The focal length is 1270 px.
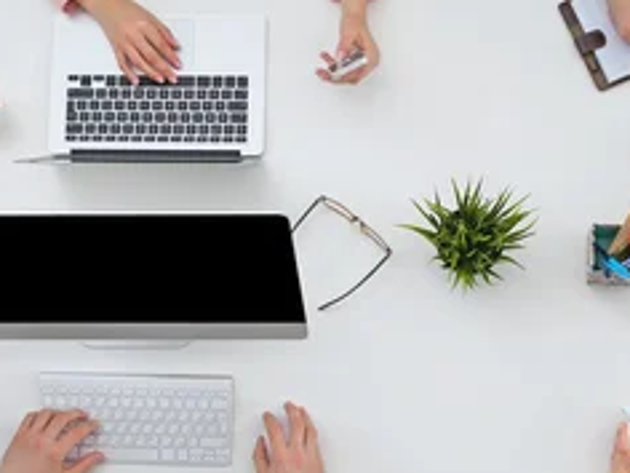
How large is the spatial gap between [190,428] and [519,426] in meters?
0.42

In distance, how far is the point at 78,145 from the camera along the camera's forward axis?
175 cm

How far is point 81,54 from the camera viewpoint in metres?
1.78

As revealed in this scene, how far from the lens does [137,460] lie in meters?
1.67

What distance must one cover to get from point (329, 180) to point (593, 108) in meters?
0.37

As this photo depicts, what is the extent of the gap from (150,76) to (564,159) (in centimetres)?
57

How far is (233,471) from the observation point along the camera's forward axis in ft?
5.43

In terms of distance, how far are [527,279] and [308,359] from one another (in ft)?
1.00

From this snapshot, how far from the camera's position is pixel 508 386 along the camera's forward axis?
1635 millimetres

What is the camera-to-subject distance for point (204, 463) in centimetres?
166

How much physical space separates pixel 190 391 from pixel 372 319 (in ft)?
0.82

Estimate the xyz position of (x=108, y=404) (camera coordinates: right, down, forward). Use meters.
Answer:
(-0.26, 0.22, 1.68)

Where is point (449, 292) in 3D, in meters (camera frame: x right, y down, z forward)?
(0.18, 0.07, 1.67)

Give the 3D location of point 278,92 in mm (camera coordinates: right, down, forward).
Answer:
(-48, -197, 1757)

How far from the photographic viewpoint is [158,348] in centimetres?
170

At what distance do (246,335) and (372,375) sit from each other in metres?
0.18

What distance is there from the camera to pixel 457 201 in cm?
167

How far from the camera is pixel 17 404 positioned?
171 cm
